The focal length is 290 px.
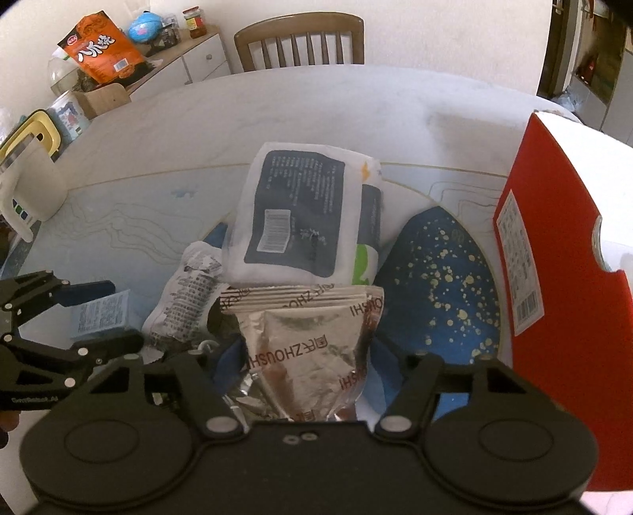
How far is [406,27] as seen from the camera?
26.76 inches

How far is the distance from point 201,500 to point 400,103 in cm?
39.3

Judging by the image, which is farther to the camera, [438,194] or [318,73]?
[318,73]

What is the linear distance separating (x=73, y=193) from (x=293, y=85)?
0.363 meters

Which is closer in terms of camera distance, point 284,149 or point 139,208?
point 284,149

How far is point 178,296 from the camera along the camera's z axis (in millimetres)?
177

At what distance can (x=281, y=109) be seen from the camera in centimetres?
33.0

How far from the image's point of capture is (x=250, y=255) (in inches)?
6.40

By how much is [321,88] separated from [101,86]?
569 mm

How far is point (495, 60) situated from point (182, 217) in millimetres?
1043

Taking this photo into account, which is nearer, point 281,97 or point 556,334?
point 556,334

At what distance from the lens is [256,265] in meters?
0.160

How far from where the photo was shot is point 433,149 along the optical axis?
257mm

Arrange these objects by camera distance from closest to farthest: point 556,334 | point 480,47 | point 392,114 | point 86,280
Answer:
point 556,334 → point 86,280 → point 392,114 → point 480,47

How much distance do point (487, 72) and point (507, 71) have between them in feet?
0.250

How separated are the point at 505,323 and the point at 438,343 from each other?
51 mm

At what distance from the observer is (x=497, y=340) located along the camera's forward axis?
0.153 metres

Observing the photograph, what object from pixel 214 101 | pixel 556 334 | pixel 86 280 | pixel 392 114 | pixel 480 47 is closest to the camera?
pixel 556 334

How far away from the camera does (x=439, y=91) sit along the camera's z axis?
32.8cm

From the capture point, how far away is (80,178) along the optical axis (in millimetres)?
334

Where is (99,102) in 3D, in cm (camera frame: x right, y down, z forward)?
(-50.1, -39.5, 47.8)

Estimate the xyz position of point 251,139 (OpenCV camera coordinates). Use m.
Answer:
(-0.065, -0.143, 0.299)

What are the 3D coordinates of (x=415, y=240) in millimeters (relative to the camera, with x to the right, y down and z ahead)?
(75, -20, 200)
